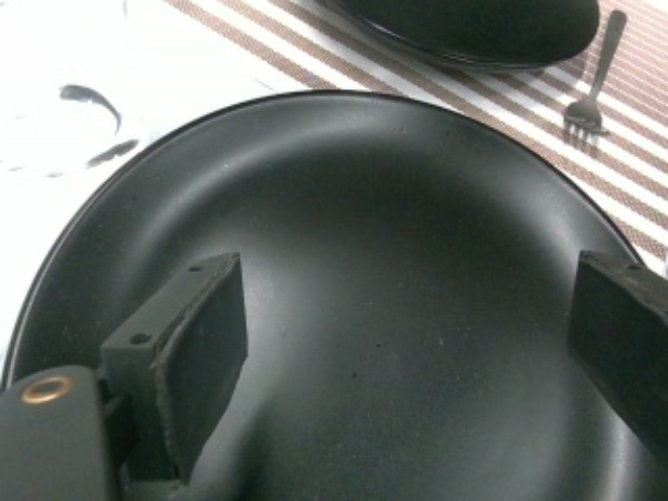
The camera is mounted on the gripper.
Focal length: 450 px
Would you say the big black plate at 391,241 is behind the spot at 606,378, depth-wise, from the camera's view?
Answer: Yes
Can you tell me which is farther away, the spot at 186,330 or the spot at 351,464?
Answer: The spot at 351,464
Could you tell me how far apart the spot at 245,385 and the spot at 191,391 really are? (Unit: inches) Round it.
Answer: 3 in
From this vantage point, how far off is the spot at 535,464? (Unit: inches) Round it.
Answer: 6 in
